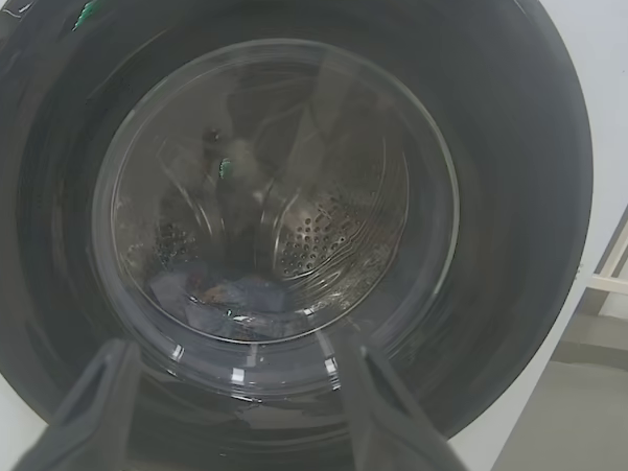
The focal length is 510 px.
the spot at pixel (92, 210) further from lens than the clothes at (230, 295)
Answer in JSON. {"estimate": false}
If you stretched a string from the spot at pixel (2, 43) straight to the clothes at (230, 295), how long would it be? In centimetres, please. Answer in JSON. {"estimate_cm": 26.4}
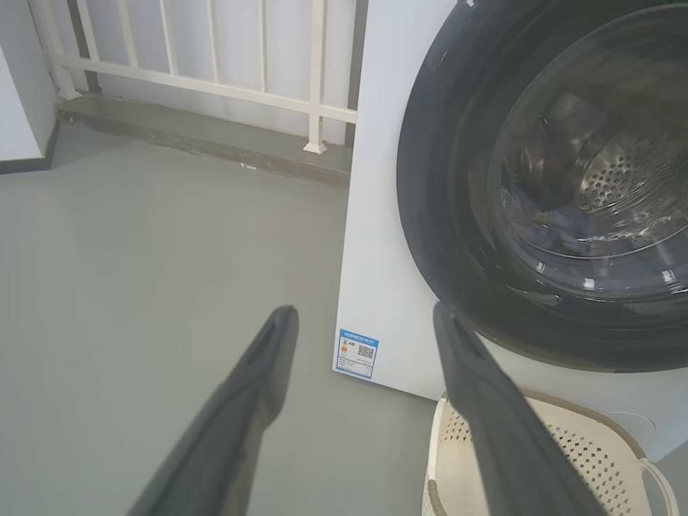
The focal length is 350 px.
the washing machine door at (447, 287) further from lens than the spot at pixel (478, 60)
Answer in JSON. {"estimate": true}
If you stretched a string from the washing machine door at (447, 287) straight to the spot at pixel (30, 393), how long would it be? In centimetres, please. Answer in JSON. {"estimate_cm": 67.0}
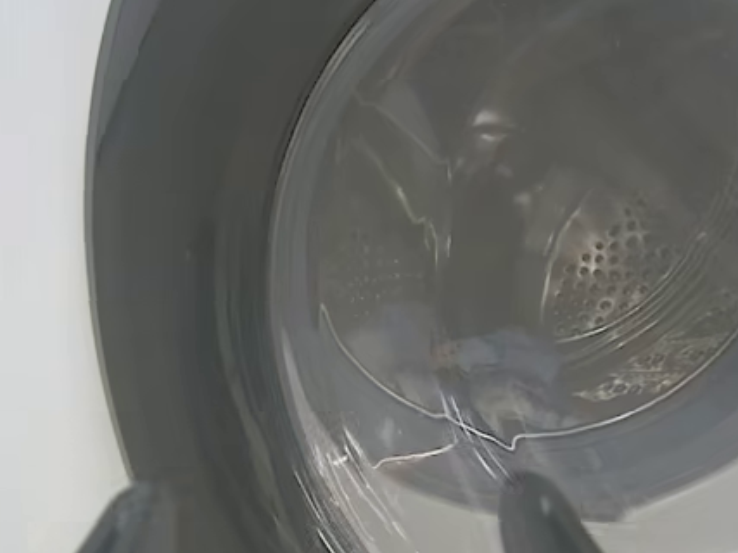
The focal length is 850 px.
If you stretched a string from the spot at pixel (693, 387) straight to the spot at pixel (631, 275), how long would it be? In centimetres, please. Answer in JSON. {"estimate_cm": 8.1}
